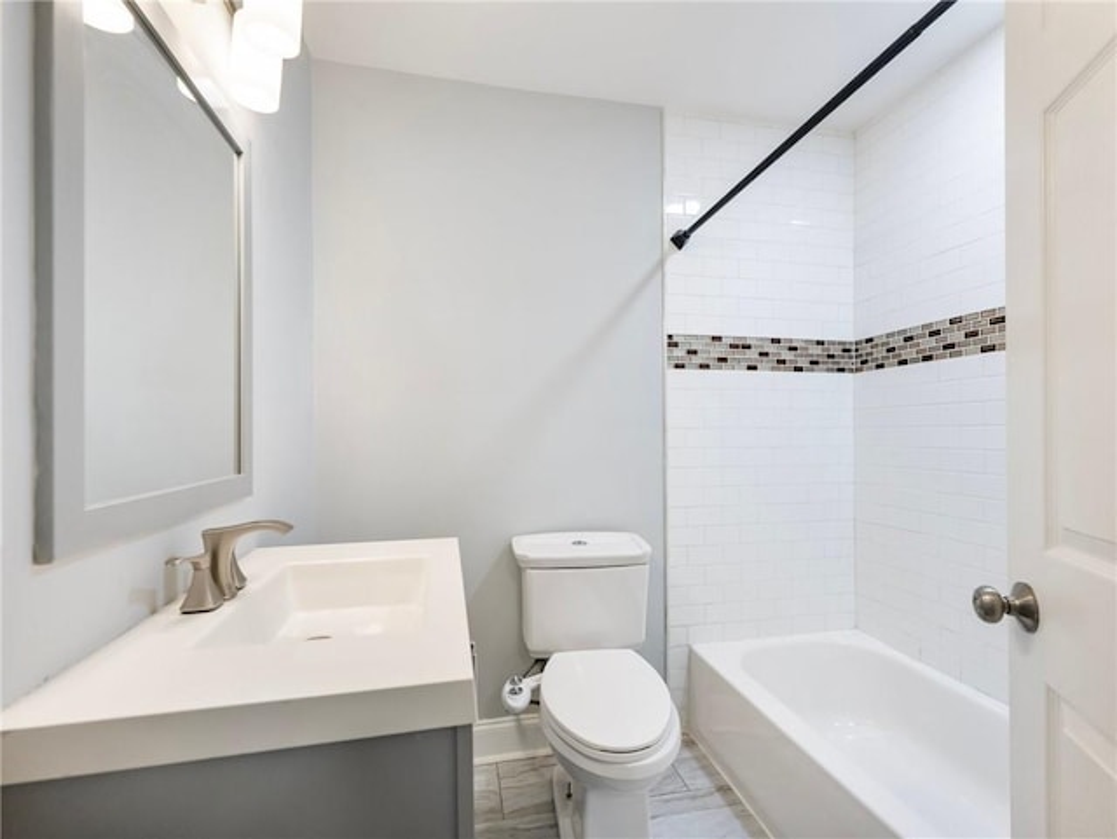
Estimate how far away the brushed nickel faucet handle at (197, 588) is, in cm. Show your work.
Opposite edges: (186, 555), (204, 613)
True span ~ 10.2 cm
Span in the image = sqrt((204 - 186)**2 + (613 - 555)**2) = 61 px
Focal length ~ 510 px
Distance from the camera = focal length * true span / span in the image = 510 * 10.2 / 61 = 85.3 cm
